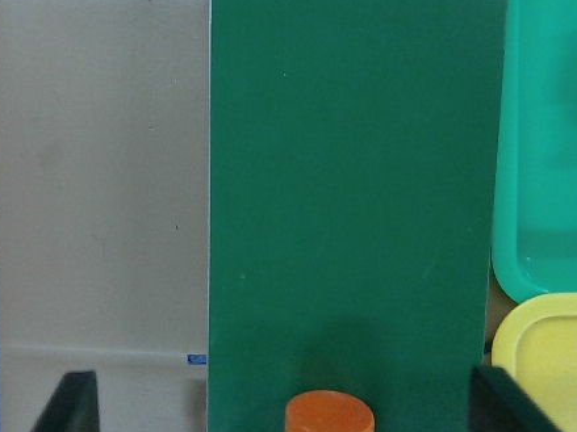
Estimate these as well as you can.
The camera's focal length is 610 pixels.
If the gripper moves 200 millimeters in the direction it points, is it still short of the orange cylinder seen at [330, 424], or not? no
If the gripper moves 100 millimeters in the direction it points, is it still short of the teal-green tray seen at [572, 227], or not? yes
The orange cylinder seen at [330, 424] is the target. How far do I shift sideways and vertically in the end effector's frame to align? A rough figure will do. right: 4 centimeters and down: 9 centimeters
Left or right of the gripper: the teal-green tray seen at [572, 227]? right
